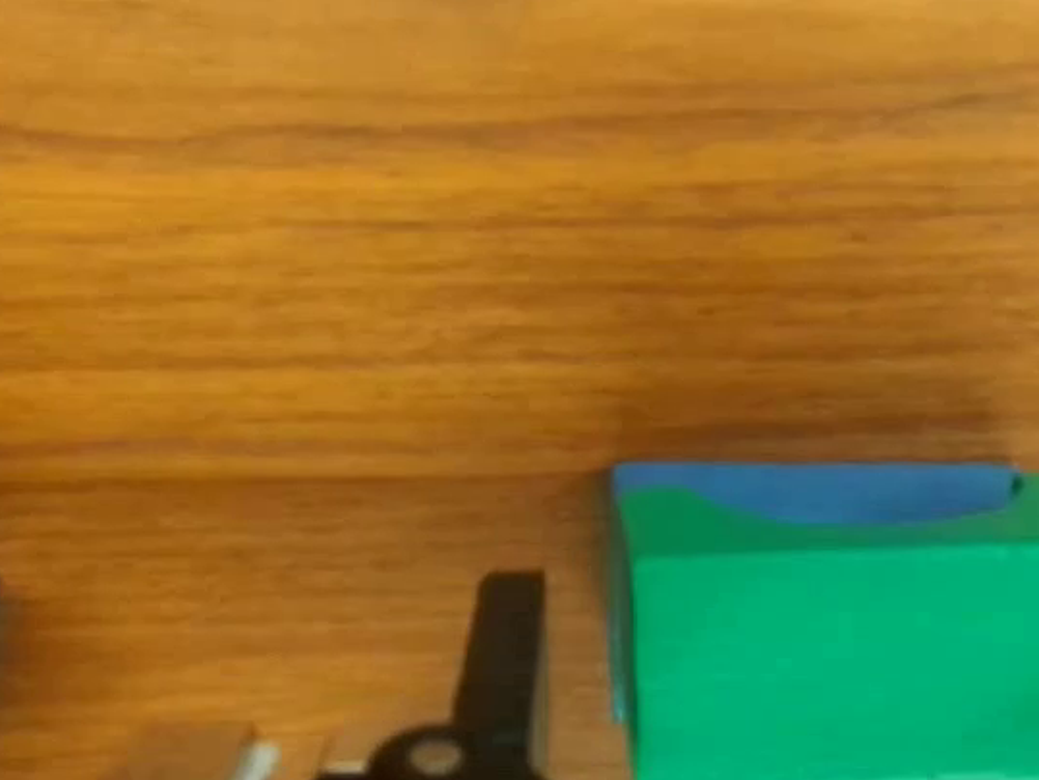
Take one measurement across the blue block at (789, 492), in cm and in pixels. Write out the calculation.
True span ≈ 5.2 cm
Opposite edges: (613, 492), (1012, 494)
Apparent span = √((1012 - 613)² + (494 - 492)²) = 399 px
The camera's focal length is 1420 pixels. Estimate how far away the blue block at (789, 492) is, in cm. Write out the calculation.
Distance = focal length · true span / apparent span = 1420 · 5.2 / 399 = 18.5 cm
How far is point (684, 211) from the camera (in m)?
0.19
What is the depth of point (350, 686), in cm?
20.3
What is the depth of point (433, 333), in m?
0.19
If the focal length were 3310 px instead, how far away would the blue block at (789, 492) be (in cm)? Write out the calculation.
Distance = focal length · true span / apparent span = 3310 · 5.2 / 399 = 43.1 cm
